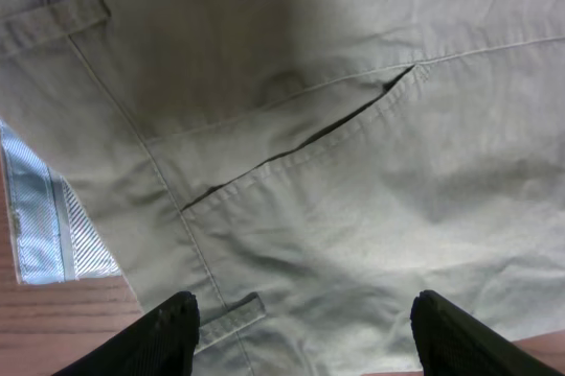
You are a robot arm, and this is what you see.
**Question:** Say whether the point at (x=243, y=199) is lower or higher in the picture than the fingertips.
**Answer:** higher

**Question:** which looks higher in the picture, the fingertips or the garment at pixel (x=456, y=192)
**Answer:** the garment at pixel (x=456, y=192)

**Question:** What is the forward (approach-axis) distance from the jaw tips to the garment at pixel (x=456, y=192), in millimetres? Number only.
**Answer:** 128

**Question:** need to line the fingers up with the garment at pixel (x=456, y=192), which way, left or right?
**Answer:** right

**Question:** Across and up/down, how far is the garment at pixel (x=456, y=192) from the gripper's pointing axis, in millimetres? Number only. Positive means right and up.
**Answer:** (99, -28)

